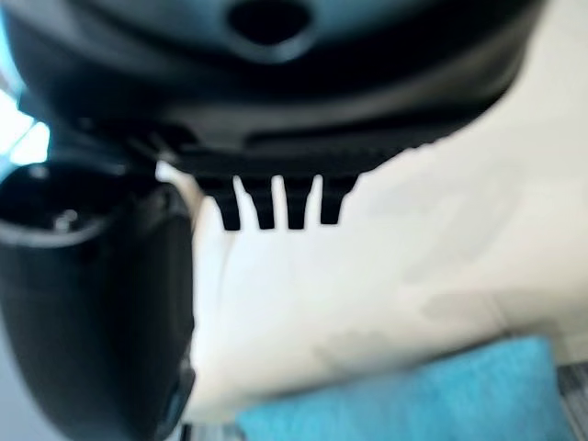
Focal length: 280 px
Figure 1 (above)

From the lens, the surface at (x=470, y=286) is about 221 millimeters away.
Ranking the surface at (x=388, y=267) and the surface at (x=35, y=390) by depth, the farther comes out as the surface at (x=388, y=267).
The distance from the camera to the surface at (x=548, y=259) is 192 millimeters.
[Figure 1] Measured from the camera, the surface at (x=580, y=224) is 182 millimeters away.
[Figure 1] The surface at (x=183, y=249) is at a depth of 78 millimeters.
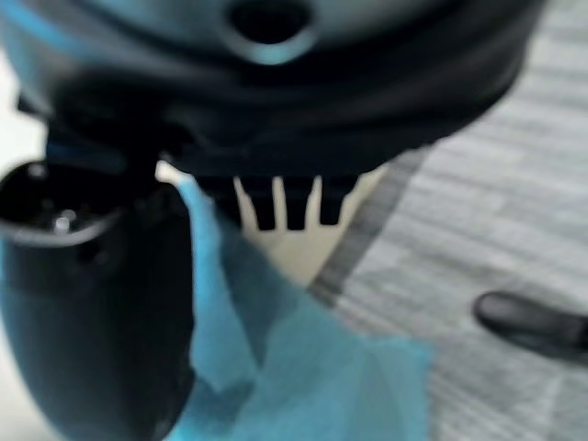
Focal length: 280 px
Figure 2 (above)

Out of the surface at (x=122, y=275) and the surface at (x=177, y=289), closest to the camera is the surface at (x=122, y=275).
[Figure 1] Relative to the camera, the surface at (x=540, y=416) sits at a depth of 182 millimeters.
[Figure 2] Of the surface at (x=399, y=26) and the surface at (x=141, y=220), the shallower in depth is the surface at (x=399, y=26).
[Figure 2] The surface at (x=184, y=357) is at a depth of 91 millimeters.
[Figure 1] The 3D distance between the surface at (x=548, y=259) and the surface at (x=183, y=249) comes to 239 millimeters.
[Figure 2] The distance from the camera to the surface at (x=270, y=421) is 137 millimeters.
